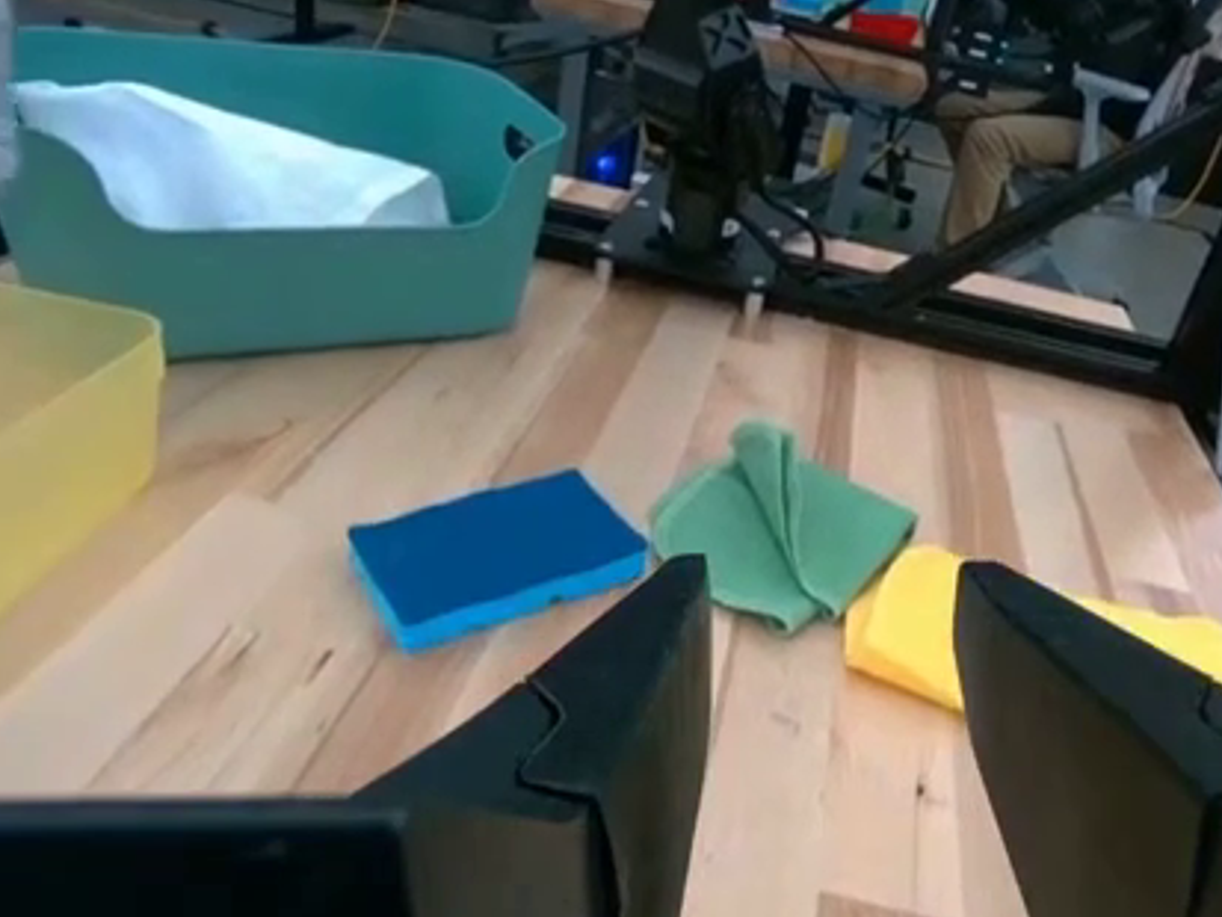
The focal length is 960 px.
Tell me the distance from the viewpoint to the yellow cloth at pixel (900, 631).
415 mm.
Let me know the length of the dark blue sponge.
112 mm.
